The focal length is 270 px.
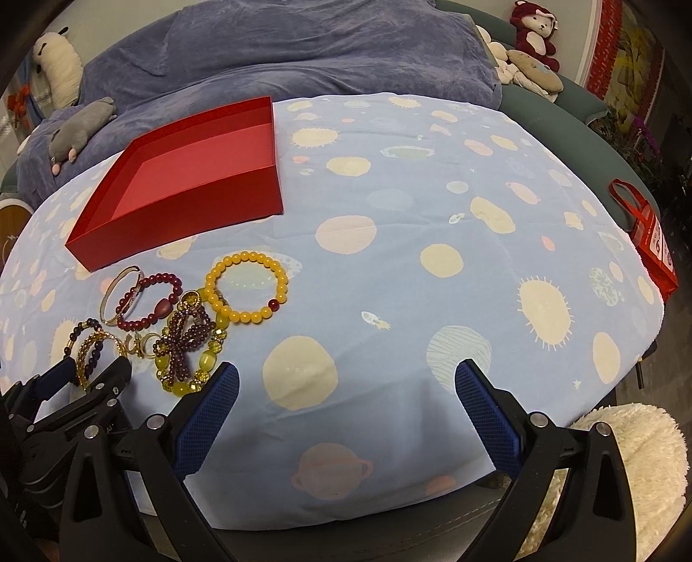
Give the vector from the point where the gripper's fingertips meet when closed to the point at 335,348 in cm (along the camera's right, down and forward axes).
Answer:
(-0.8, -0.1, 3.4)

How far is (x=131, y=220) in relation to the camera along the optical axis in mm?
172

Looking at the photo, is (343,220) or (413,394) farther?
(343,220)

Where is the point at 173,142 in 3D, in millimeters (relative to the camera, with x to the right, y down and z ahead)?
(-277, -236, 311)

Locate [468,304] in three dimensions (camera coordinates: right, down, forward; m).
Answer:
(0.088, 0.010, 0.181)

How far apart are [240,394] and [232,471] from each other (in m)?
0.050

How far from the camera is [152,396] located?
0.453 ft

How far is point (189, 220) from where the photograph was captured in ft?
0.651

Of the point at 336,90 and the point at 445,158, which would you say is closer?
the point at 445,158

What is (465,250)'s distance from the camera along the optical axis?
20.8cm

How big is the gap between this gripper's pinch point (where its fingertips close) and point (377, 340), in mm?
42

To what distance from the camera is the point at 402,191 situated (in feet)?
0.811

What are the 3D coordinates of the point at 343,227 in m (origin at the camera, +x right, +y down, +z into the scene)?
(-0.004, -0.053, 0.218)

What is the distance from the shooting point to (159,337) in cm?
16.2

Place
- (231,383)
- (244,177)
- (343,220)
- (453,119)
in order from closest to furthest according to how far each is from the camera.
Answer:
(231,383)
(244,177)
(343,220)
(453,119)

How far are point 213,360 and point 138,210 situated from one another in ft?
0.476

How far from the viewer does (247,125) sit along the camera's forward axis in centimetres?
33.6

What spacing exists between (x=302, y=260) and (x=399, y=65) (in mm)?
1081

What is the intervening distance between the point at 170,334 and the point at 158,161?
326mm

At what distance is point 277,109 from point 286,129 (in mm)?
111

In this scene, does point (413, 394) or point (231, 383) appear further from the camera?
point (413, 394)

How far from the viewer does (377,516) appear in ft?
0.364

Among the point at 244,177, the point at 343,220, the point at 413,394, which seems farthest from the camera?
the point at 343,220

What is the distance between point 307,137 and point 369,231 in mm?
196

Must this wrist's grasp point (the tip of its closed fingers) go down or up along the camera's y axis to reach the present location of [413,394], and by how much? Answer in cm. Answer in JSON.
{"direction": "down", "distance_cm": 2.5}

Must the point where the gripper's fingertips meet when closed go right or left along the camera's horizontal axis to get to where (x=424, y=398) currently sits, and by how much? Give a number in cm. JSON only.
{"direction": "right", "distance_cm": 4.4}

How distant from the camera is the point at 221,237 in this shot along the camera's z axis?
213 mm
